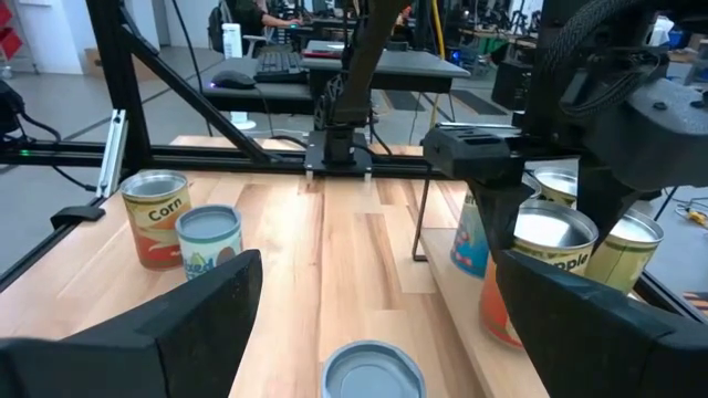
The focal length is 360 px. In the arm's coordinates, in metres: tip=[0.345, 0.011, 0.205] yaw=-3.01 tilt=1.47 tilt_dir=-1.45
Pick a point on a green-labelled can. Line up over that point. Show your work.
Green-labelled can: pixel (623, 254)
Going straight down, the gripper lands: below the image
Error right in the image ~ 0.210 m
Error up in the image ~ 0.141 m
Image right, in the arm's axes = (cos(yaw), sin(yaw)) = (cos(-3.01), sin(-3.01)) = (-0.991, -0.131)
Image up, in the arm's axes = (-sin(yaw), cos(yaw)) = (0.131, -0.991)
Move = error right * image right + error up * image up = 0.210 * (-0.991, -0.131) + 0.141 * (0.131, -0.991) = (-0.190, -0.167) m
Goal = tip + move = (0.345, 0.011) + (-0.190, -0.167) = (0.155, -0.156) m
Distance to move = sqrt((-0.190)**2 + (-0.167)**2) = 0.253 m
Lined up before moving (within 0.02 m)? 0.253 >= 0.02, so no
